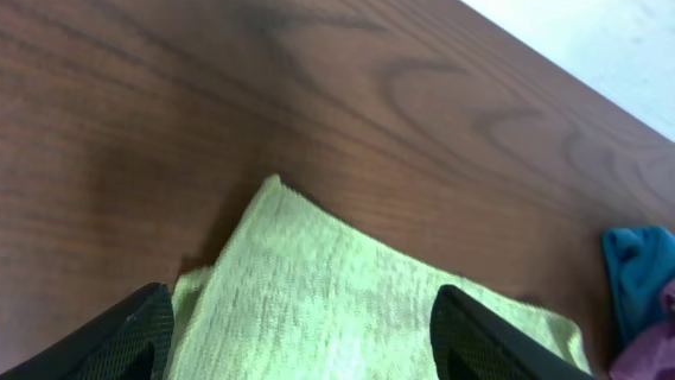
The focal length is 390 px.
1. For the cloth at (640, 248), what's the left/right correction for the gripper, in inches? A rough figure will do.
Right 13in.
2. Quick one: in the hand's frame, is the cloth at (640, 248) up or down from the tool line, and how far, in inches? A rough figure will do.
Down 6in.
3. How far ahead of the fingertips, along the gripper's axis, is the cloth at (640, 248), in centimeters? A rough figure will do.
Approx. 23cm.
